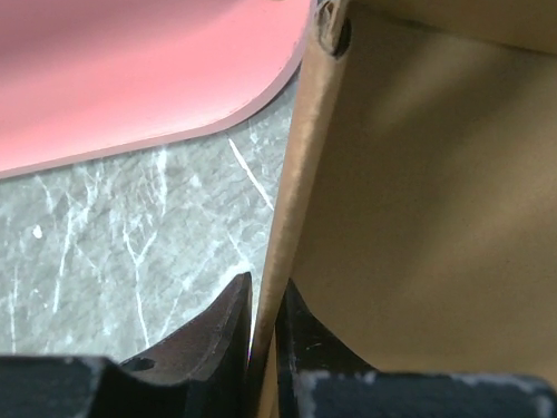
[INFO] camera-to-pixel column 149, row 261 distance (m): 0.323
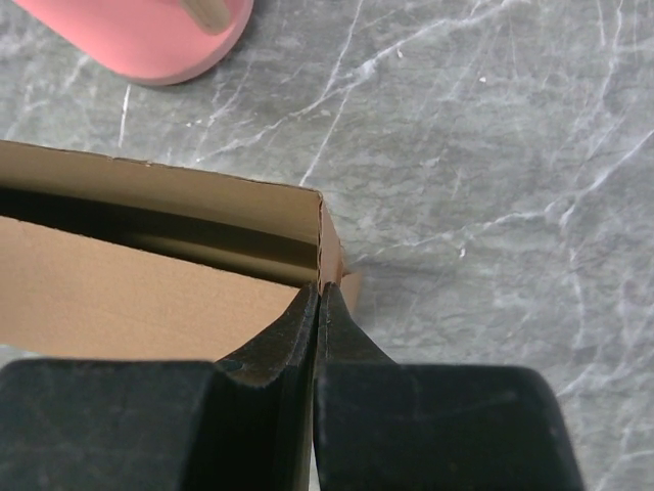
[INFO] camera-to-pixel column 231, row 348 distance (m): 0.175
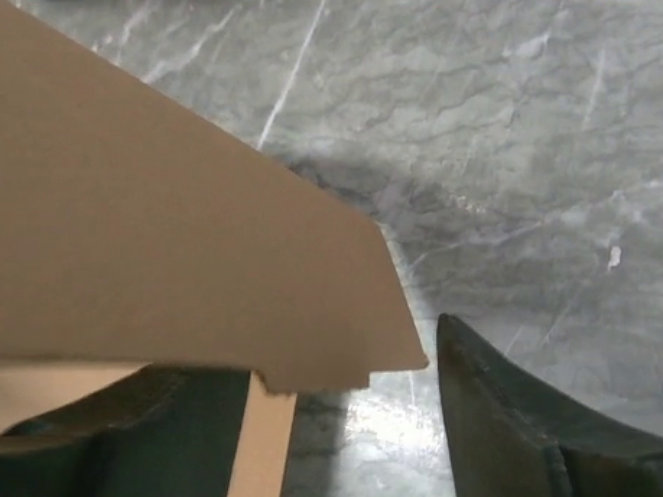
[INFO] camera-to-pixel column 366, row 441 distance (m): 0.231
